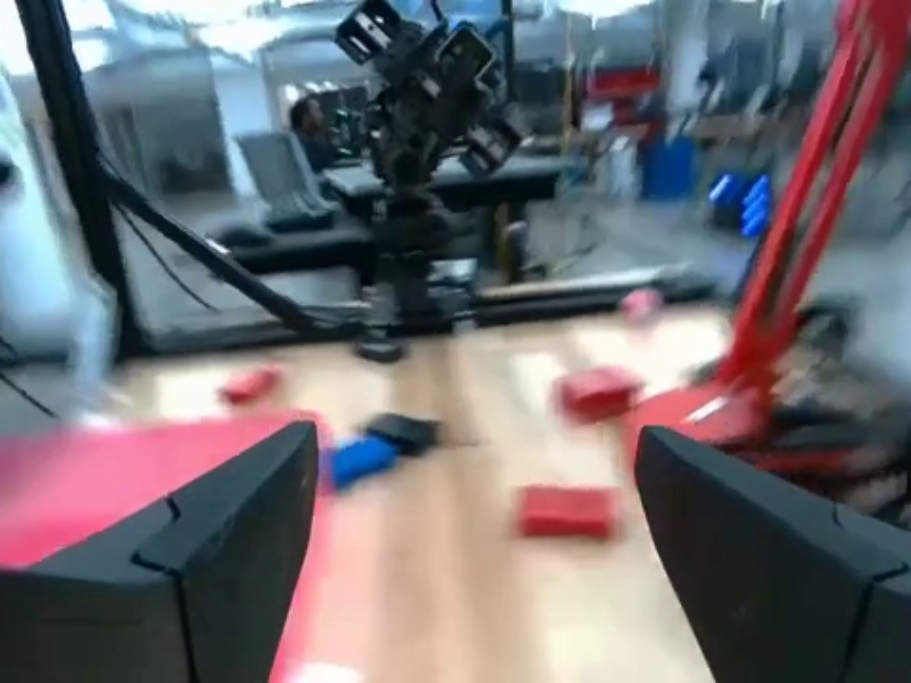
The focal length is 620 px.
- gripper to the red block located at (562, 511): go left or go right?
- Right
- Find the gripper displacement, left-right and up-down in the camera view, that aligns it with the blue block located at (365, 456). Report lengths in m. A rough figure will do.
- Left: 0.06 m; down: 0.19 m
- Approach-axis distance from fingertips to the blue block located at (365, 456), please. Report lengths in m. A rough figure will do.
- ~0.31 m
